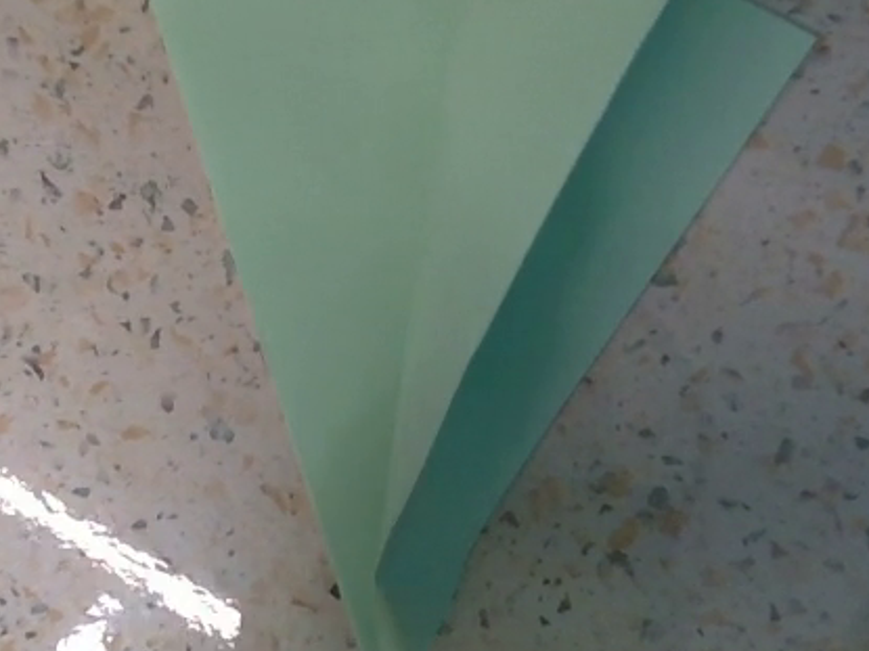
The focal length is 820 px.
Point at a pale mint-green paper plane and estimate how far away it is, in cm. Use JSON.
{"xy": [468, 124], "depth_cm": 10.3}
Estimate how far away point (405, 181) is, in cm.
10.5
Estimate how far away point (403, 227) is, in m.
0.106
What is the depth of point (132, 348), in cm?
11.6
